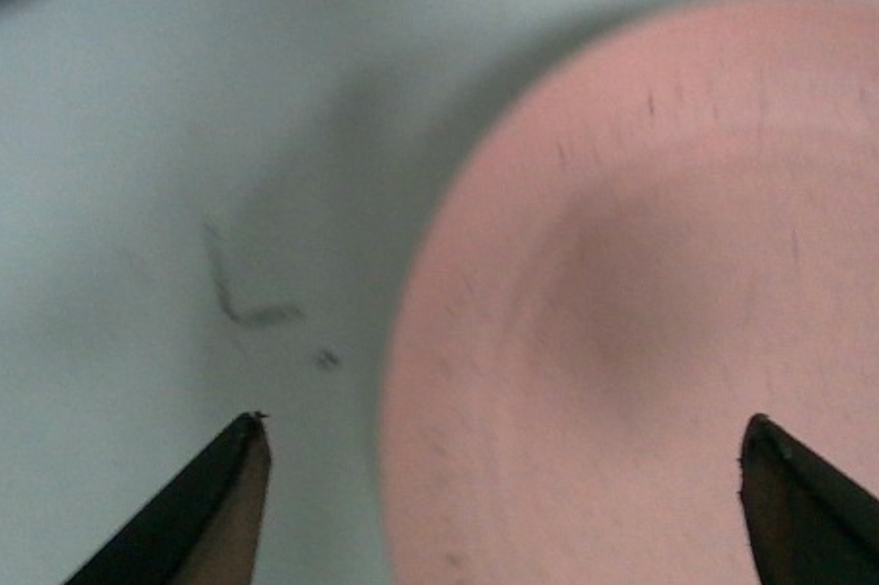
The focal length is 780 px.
Relative to the gripper, how far over to the left or right is the pink plate at column 729, row 365?
Answer:
right 7.9 cm
Would moving the gripper 20 cm in its pointing direction leave it still before the pink plate at column 729, row 365?
Answer:
no
